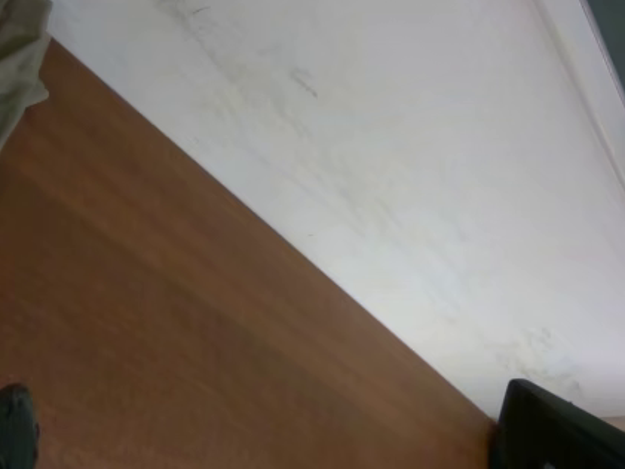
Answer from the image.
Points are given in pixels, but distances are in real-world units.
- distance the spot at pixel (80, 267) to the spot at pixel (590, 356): 73 centimetres.
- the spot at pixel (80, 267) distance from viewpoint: 40 centimetres.
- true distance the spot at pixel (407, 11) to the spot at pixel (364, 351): 46 centimetres.
